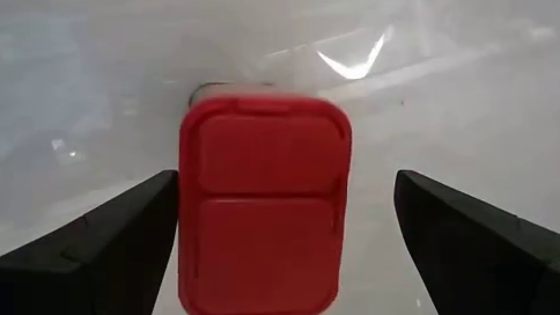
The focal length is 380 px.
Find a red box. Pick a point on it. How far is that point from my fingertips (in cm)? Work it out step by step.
Where the fingertips would meet: pixel (291, 189), depth ≈ 11.0 cm
Red box: pixel (266, 139), depth ≈ 9.4 cm
Forward = object depth − fingertip depth = 9.4 − 11.0 = -1.6 cm
Right of the fingertips ≈ -0.8 cm
Down from the fingertips ≈ -1.5 cm
Total distance = √(forward² + right² + down²) = √((-1.6)² + (-0.8)² + (-1.5)²) = 2.3 cm
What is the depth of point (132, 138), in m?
0.173
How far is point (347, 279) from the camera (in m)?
0.199
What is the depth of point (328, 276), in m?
0.102
